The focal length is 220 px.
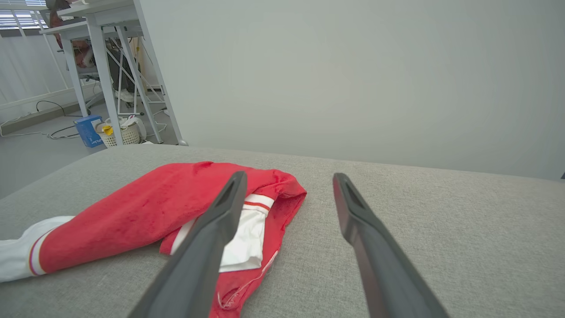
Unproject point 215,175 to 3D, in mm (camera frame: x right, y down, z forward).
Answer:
(-78, 20, 257)

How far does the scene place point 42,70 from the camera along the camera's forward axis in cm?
197.6

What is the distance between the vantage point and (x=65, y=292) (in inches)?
8.17

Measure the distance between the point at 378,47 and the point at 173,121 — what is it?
2.293ft

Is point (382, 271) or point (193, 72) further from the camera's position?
point (193, 72)

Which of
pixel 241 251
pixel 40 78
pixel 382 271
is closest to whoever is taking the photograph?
pixel 382 271

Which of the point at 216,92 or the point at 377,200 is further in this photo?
the point at 216,92

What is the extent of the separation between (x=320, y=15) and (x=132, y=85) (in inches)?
87.09

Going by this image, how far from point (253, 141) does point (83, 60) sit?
2192 mm

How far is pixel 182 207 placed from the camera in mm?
230

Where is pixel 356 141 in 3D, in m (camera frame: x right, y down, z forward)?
(0.196, -0.043, 0.561)

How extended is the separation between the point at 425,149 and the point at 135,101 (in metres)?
2.340

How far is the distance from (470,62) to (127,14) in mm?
1047

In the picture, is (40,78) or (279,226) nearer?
(279,226)

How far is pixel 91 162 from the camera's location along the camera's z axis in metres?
0.467

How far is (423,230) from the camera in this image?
0.790ft

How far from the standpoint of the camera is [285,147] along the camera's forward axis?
0.655 meters

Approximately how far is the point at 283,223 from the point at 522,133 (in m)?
0.537

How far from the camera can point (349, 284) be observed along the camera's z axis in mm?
191

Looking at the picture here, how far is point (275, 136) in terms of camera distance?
0.651 meters

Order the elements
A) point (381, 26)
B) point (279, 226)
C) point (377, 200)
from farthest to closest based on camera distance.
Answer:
point (381, 26), point (377, 200), point (279, 226)

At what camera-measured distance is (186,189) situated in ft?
0.790

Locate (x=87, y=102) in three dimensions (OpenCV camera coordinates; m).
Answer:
(-2.017, -0.586, 2.197)
